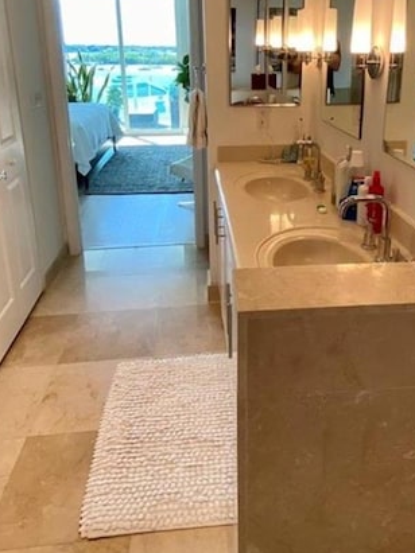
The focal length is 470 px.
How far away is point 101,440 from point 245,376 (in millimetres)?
1419

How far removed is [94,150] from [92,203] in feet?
3.14

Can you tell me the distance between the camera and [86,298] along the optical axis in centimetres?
329

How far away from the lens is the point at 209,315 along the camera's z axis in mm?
2989

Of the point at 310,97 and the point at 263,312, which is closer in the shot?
the point at 263,312

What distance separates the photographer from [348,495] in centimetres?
111

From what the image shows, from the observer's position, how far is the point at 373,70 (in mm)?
1618

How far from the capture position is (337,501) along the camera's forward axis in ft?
3.66

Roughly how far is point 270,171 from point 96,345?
1349 mm

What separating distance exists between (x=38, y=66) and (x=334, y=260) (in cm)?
252

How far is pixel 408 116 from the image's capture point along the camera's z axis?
1.42m

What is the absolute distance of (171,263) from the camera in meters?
3.69

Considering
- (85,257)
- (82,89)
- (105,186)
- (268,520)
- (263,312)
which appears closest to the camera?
(263,312)

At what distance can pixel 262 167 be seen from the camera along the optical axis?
2568 mm

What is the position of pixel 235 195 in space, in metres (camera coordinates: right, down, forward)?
(0.13, -0.39, 2.18)

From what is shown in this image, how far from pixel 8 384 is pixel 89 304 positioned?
741 mm

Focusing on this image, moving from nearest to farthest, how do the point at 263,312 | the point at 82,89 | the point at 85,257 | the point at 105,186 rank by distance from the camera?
the point at 263,312 < the point at 85,257 < the point at 105,186 < the point at 82,89

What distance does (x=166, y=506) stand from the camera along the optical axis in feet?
6.30

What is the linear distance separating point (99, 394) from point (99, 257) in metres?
1.59

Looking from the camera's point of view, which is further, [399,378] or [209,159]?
[209,159]

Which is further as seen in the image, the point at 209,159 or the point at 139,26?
the point at 139,26

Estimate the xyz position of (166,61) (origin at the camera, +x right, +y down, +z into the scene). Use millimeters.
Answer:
(-652, -3413, 7043)

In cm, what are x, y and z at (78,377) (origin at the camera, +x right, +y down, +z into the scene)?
(-61, 46, 259)
